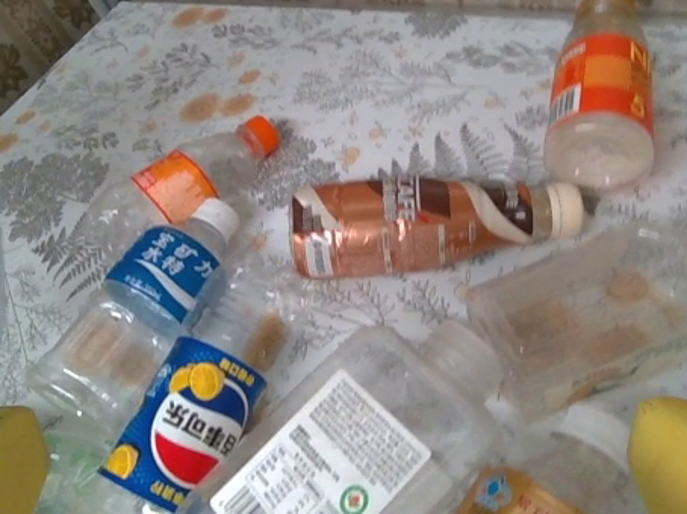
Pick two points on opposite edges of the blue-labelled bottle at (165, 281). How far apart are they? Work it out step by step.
True span ≈ 16.6 cm
Opposite edges: (67, 410), (225, 204)
Apparent span = √((225 − 67)² + (410 − 204)²) = 260 px
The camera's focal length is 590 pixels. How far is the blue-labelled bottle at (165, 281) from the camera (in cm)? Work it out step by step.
Distance from the camera = focal length × true span / apparent span = 590 × 16.6 / 260 = 37.7 cm
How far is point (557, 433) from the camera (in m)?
0.248
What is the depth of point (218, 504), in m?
0.259
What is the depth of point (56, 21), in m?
0.767
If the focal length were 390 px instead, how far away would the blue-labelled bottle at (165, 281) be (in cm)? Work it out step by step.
Distance from the camera = focal length × true span / apparent span = 390 × 16.6 / 260 = 24.9 cm
